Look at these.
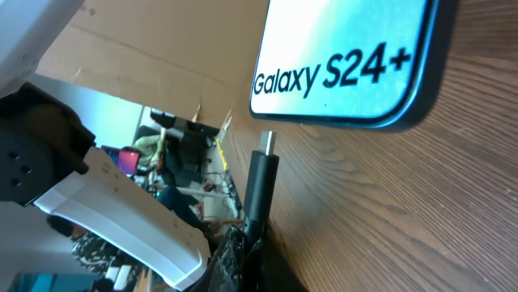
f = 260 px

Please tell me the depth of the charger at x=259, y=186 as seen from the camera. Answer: The depth of the charger at x=259, y=186 is 3.3 inches.
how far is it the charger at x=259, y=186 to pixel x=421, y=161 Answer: The 3D distance between the charger at x=259, y=186 and pixel x=421, y=161 comes to 10.2 inches.
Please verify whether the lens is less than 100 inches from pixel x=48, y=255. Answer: no
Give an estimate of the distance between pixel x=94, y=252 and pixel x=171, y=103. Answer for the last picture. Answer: The straight-line distance between pixel x=94, y=252 and pixel x=171, y=103 is 59.7 inches.
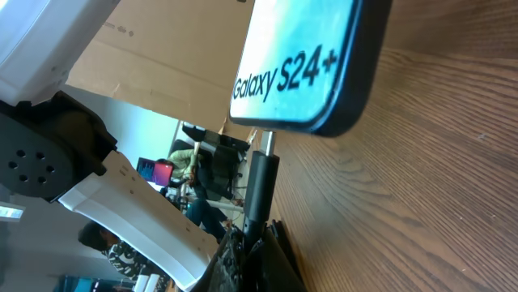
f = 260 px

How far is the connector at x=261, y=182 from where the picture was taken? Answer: From where the picture was taken, the connector at x=261, y=182 is about 3.5 inches away.
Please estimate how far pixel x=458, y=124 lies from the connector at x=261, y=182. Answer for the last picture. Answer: The connector at x=261, y=182 lies at a distance from pixel x=458, y=124 of about 10.1 inches.
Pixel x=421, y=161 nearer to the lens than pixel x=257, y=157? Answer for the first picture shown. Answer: no
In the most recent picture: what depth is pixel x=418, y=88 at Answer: Pixel x=418, y=88 lies at roughly 12.3 inches from the camera.
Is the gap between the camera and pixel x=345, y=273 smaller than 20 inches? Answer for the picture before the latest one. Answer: yes
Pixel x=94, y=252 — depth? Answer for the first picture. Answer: Pixel x=94, y=252 is at a depth of 68.8 inches.
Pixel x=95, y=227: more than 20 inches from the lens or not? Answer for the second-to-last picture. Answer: no
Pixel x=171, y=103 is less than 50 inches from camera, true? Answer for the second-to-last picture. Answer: yes
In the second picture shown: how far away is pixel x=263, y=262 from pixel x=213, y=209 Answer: The estimated distance from pixel x=263, y=262 to pixel x=213, y=209 is 89.8 inches.
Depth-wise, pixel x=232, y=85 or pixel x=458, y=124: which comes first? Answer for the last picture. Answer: Of pixel x=232, y=85 and pixel x=458, y=124, the camera is closer to pixel x=458, y=124.
